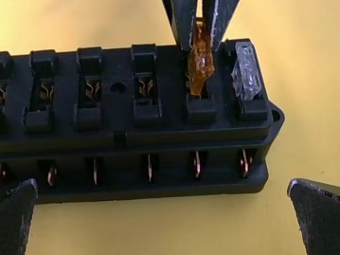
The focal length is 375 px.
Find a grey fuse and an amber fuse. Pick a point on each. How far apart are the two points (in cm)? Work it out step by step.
Grey fuse: at (247, 80), depth ≈ 11.7 cm
Amber fuse: at (199, 67), depth ≈ 11.1 cm
Gap in the image plane ≈ 1.6 cm
Depth gap = 11.7 − 11.1 = 0.6 cm
Straight-line distance = √(gap in the image plane² + depth gap²) = √(1.6² + 0.6²) = 1.7 cm
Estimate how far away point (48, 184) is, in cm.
13.4
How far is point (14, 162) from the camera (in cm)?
12.5
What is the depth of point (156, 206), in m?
0.138
